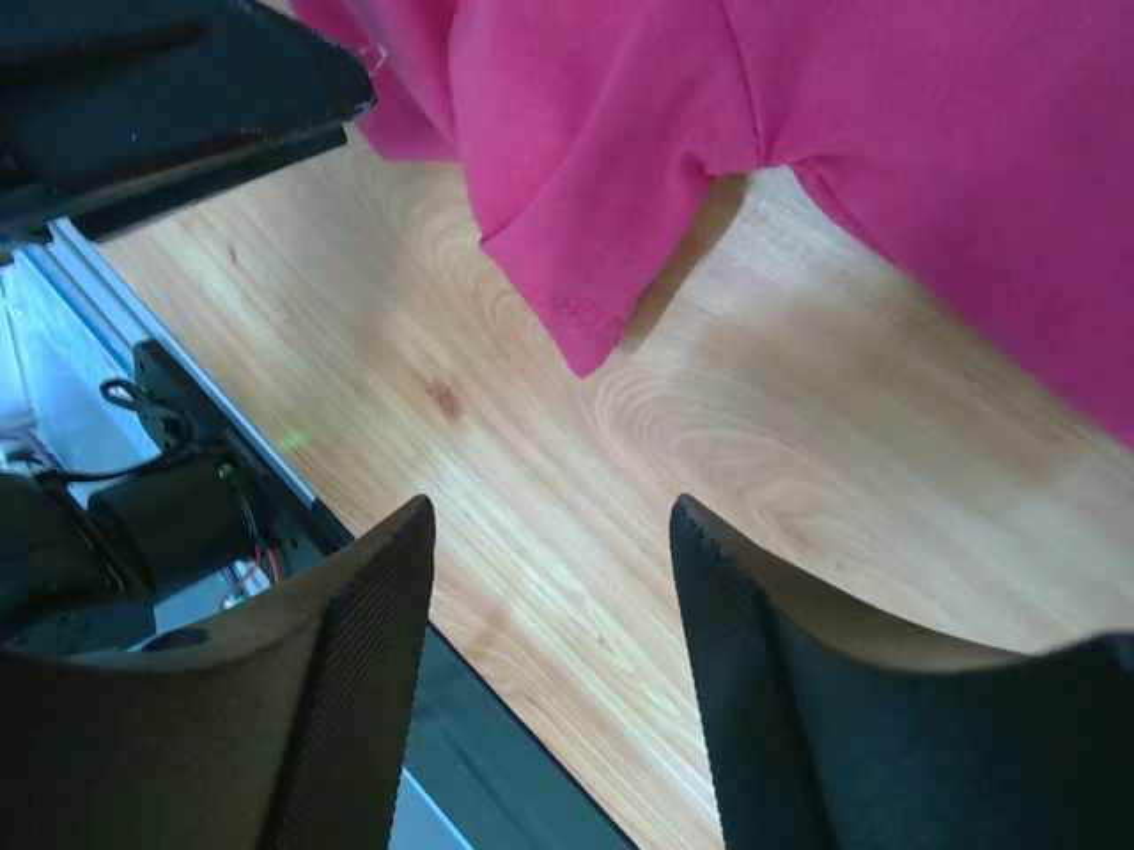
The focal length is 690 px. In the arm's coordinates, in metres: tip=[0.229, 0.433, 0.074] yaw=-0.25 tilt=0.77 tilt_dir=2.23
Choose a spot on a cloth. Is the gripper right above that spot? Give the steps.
Cloth: pixel (959, 131)
Spot straight below the gripper: (675, 432)
Gap right in the image ≈ 0.055 m
Gap up in the image ≈ 0.077 m
Image right, in the arm's axes = (cos(yaw), sin(yaw)) = (cos(-0.25), sin(-0.25)) = (0.969, -0.247)
Image up, in the arm's axes = (-sin(yaw), cos(yaw)) = (0.247, 0.969)
Move = gap right * image right + gap up * image up = 0.055 * (0.969, -0.247) + 0.077 * (0.247, 0.969) = (0.072, 0.061) m
New position = tip + move = (0.229, 0.433) + (0.072, 0.061) = (0.301, 0.494) m
Length of the move = sqrt(0.072^2 + 0.061^2) = 0.094 m
Lined up (within 0.02 m)? 0.094 >= 0.02, so no
